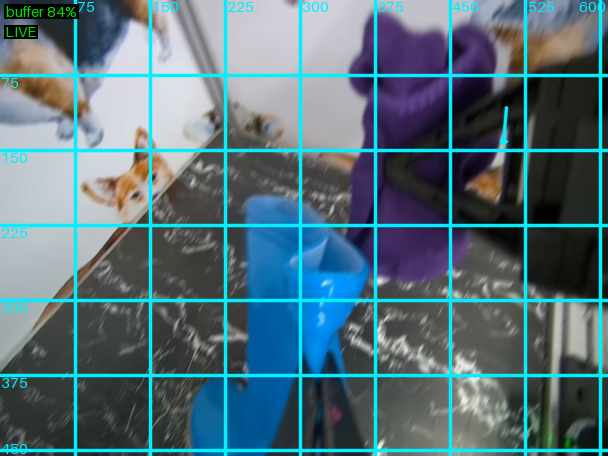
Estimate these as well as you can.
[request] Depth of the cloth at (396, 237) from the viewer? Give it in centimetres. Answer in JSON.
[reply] {"value_cm": 14.1}
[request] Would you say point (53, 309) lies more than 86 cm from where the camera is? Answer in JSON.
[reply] {"value": false}
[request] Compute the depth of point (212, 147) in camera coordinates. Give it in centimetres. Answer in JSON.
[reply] {"value_cm": 59.8}
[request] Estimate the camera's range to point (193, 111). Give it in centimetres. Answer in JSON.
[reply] {"value_cm": 57.8}
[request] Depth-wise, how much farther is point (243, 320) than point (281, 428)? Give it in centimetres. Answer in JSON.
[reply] {"value_cm": 33.9}
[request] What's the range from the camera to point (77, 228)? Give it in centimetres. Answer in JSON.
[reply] {"value_cm": 46.3}
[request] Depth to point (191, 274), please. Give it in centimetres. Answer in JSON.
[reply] {"value_cm": 45.1}
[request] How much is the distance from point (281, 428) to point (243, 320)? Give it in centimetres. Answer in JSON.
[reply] {"value_cm": 36.1}
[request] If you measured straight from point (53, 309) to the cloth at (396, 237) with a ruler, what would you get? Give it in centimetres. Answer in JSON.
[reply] {"value_cm": 58.1}
